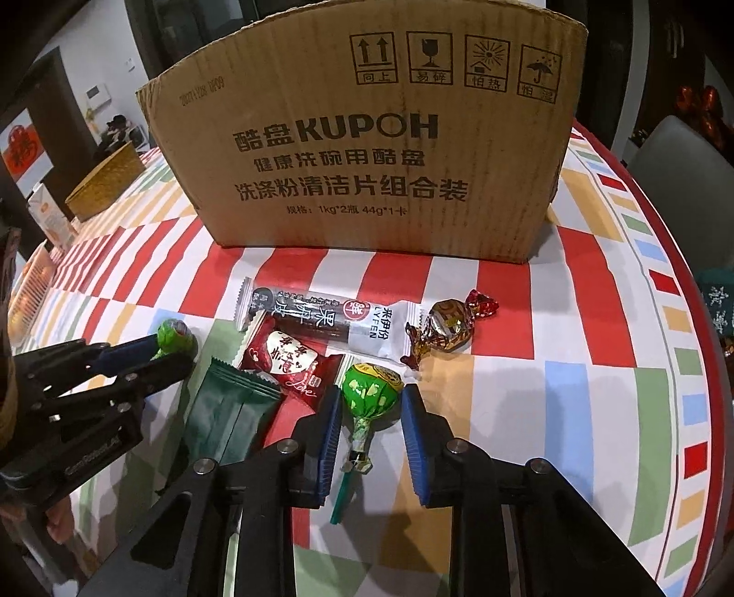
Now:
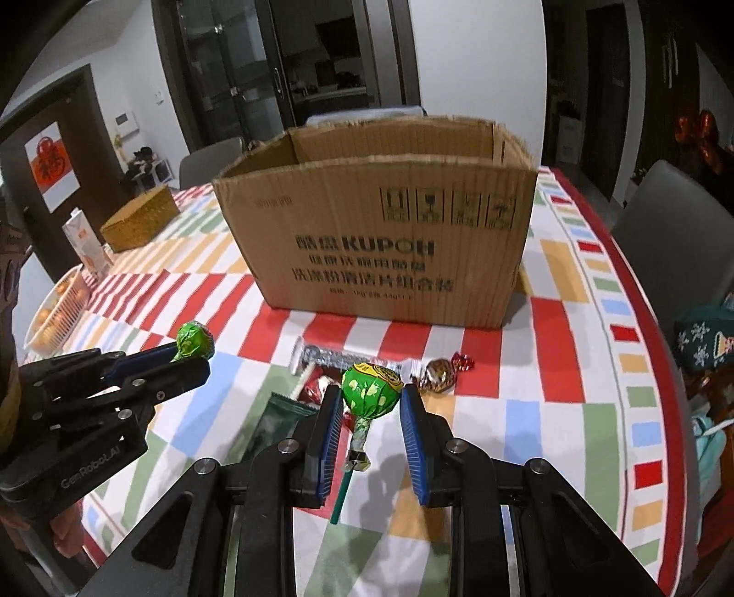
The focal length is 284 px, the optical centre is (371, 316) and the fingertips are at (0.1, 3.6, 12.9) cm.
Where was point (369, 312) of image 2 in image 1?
[344, 240]
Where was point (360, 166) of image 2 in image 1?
[319, 8]
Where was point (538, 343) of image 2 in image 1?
[575, 283]
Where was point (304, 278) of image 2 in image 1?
[252, 195]
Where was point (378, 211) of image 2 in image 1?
[349, 73]
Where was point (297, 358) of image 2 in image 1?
[245, 308]
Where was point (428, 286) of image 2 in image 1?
[428, 192]
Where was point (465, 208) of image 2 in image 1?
[486, 61]
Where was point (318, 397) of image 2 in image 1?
[267, 364]
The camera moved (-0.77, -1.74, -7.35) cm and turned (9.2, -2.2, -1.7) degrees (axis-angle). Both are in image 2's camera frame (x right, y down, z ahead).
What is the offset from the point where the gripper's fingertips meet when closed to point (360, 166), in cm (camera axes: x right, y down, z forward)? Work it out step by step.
Match in image 1: (319, 8)
Lens distortion: too large to triangulate
Estimated depth ≈ 14.7 cm
Right of the camera ≈ -0.6 cm
Down from the camera ≈ -8.7 cm
From the fingertips = (right, down, depth) - fingertips = (-0.6, -8.7, 14.7) - (0.1, 3.6, 12.9) = (-0.7, -12.3, 1.8) cm
Between the fingers? no
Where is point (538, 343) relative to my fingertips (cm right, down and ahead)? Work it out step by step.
Match in image 1: (575, 283)
Lens distortion: too large to triangulate
Estimated depth ≈ 22.1 cm
Right of the camera ≈ 14.9 cm
Down from the camera ≈ 2.4 cm
From the fingertips = (right, down, depth) - fingertips = (14.9, 2.4, 22.1) - (0.1, 3.6, 12.9) = (14.8, -1.2, 9.2) cm
Between the fingers? no
